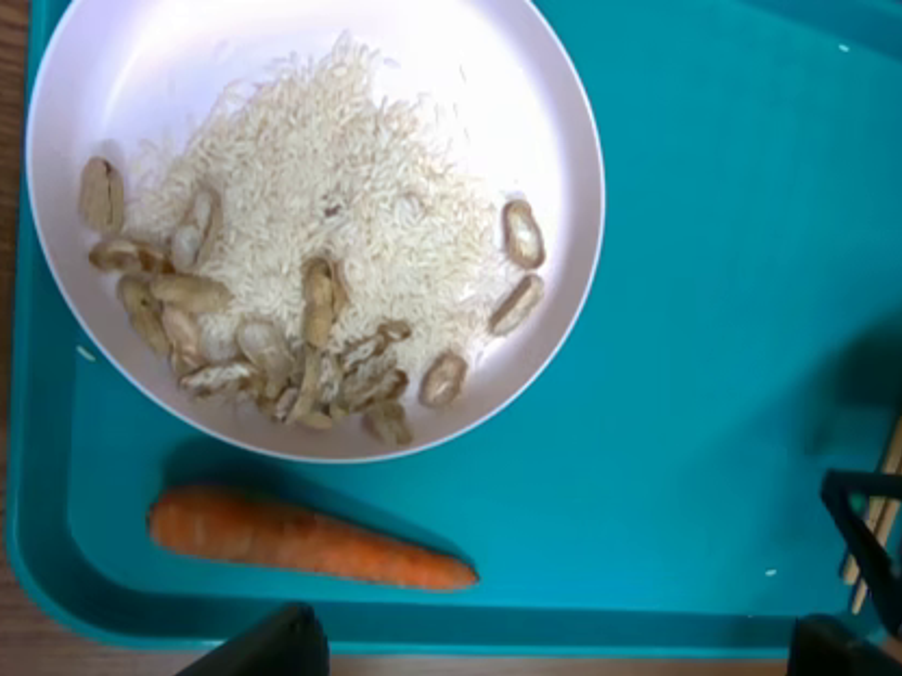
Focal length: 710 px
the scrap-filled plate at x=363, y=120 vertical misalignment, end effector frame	2.0 in up
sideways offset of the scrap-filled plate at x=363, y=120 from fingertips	2.7 in left
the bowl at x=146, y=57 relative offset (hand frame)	5.2 in left; 2.8 in up; 6.9 in forward
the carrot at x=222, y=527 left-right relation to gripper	left
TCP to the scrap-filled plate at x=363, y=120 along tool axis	7.5 in
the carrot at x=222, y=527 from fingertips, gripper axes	4.7 in left; 3.1 in down; 5.1 in forward
